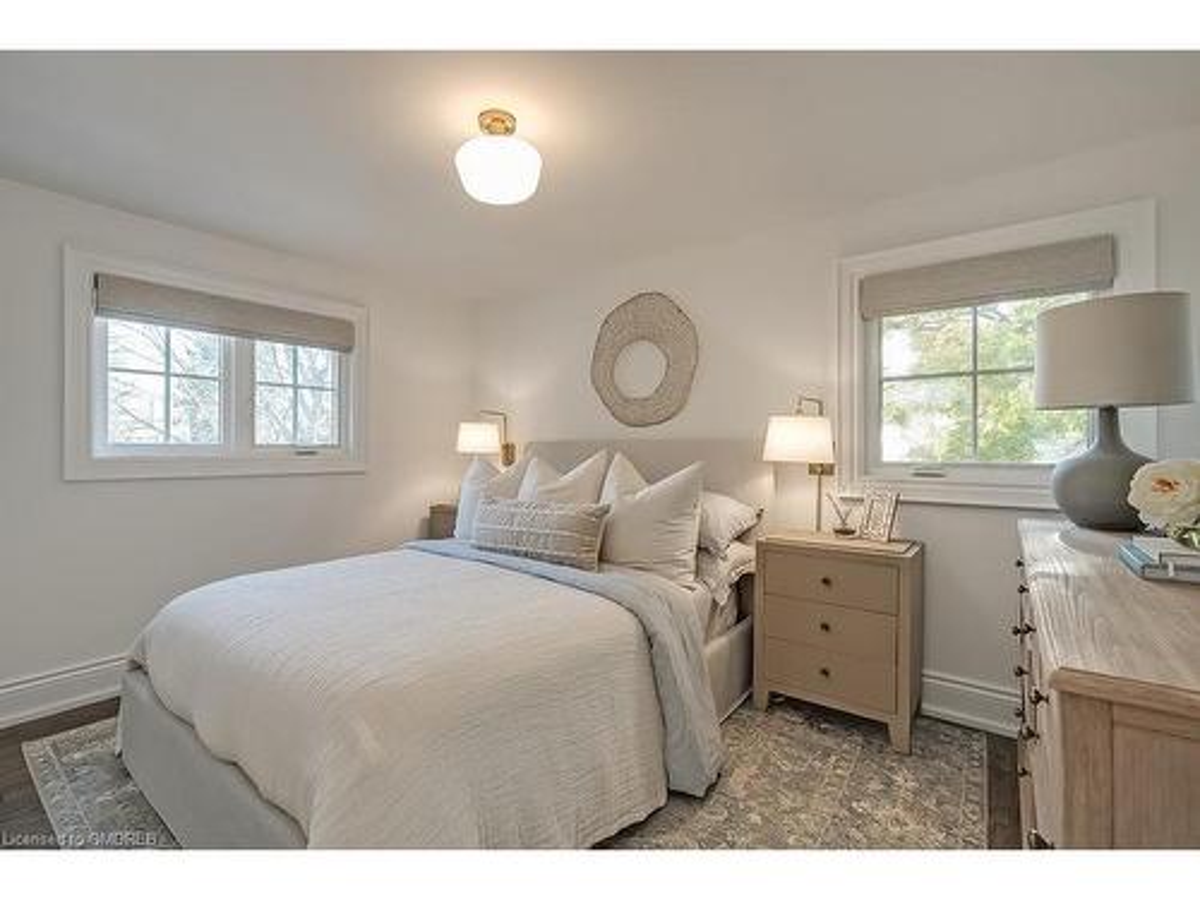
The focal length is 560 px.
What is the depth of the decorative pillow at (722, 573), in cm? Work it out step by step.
Edge pixels: (726, 547), (726, 603)
Real size ≈ 23.8 cm
Size in the image = 603 − 547 = 56 px
Depth = focal length × real size ÷ size in the image = 560 × 23.8 ÷ 56 = 238.0 cm
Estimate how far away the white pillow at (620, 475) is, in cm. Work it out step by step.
Edge pixels: (616, 452), (616, 503)
Real size ≈ 24.5 cm
Size in the image = 503 − 452 = 51 px
Depth = focal length × real size ÷ size in the image = 560 × 24.5 ÷ 51 = 269.0 cm
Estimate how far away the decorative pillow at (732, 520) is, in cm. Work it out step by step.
Edge pixels: (719, 492), (719, 556)
Real size ≈ 28.2 cm
Size in the image = 556 − 492 = 64 px
Depth = focal length × real size ÷ size in the image = 560 × 28.2 ÷ 64 = 246.8 cm
